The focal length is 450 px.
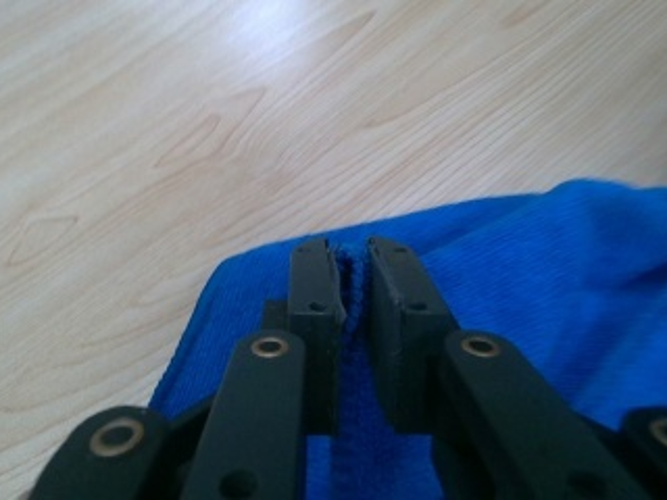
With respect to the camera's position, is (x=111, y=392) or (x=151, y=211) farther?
(x=151, y=211)

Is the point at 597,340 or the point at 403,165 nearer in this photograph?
the point at 597,340

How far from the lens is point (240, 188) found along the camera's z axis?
0.181m

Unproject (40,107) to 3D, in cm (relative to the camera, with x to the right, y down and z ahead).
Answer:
(-14.0, -6.8, 20.6)

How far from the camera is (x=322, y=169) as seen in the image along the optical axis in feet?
0.604

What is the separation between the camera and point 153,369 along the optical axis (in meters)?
0.148

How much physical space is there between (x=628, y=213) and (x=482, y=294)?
2.36 inches

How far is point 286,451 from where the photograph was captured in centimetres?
5.1

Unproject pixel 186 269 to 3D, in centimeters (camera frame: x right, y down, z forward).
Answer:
(-5.5, 0.7, 16.5)

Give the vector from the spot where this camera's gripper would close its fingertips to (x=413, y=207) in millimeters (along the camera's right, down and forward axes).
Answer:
(28, -24, 61)

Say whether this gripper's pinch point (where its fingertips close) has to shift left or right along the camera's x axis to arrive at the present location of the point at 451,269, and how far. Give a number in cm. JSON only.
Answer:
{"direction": "right", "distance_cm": 3.2}

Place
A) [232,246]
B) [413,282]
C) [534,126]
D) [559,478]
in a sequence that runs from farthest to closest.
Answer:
[534,126], [232,246], [413,282], [559,478]

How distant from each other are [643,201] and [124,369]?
0.181m

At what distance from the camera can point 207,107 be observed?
20.2 centimetres

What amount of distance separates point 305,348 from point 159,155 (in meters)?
0.150

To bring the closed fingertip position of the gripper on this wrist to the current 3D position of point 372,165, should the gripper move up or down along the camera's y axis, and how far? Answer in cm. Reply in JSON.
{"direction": "up", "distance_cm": 4.2}

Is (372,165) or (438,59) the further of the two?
(438,59)

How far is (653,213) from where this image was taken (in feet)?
0.492

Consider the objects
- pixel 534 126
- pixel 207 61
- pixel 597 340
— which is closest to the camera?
pixel 597 340

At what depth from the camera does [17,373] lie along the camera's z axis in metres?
0.148

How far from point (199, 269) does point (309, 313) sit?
98mm

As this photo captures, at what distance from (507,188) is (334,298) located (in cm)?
12.0

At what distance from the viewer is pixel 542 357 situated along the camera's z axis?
136 mm

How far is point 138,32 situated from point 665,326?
0.844 feet

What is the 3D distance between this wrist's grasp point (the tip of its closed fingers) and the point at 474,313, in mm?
45

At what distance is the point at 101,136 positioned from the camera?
197 mm

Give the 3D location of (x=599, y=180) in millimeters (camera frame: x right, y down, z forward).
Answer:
(92, -24, 163)
